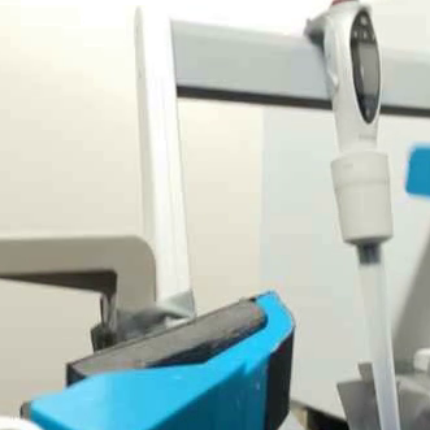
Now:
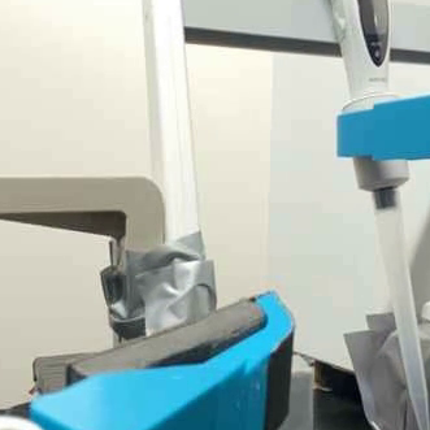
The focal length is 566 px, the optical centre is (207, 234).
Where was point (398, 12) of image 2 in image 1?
[387, 69]
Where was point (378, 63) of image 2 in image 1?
[368, 120]
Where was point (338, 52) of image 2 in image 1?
[330, 108]
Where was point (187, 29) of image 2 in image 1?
[180, 87]
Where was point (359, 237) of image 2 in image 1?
[350, 282]
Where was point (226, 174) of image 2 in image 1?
[218, 213]
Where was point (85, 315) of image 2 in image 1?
[74, 355]
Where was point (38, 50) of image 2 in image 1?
[32, 91]
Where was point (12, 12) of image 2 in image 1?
[7, 54]
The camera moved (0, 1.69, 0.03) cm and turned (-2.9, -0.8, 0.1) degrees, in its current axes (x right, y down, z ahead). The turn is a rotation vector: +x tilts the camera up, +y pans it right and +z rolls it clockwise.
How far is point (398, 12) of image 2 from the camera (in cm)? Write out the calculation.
Match in image 1: (387, 69)
Lens distortion: small
With the camera's turn undone = (387, 69) rotated by (2.9, 0.8, -0.1) degrees = (398, 36)
Shift in y = 36 - 12 = 24 px
Pixels from centre = 36 - 234 = -198 px
Depth = (focal length * move down - pixels from centre * move ahead) / shift = (566 * 1.69 - (-198) * 0.03) / 24 = (956.54 - (-5.94)) / 24 = 962.48 / 24 = 40.1 cm
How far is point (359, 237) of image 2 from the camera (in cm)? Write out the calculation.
Match in image 1: (350, 282)
Lens distortion: small
With the camera's turn undone = (350, 282) rotated by (2.9, 0.8, -0.1) degrees = (358, 253)
Shift in y = 253 - 237 = 16 px
Pixels from centre = 253 - 234 = 19 px
Depth = (focal length * move down - pixels from centre * move ahead) / shift = (566 * 1.69 - 19 * 0.03) / 16 = (956.54 - 0.57) / 16 = 955.97 / 16 = 59.7 cm
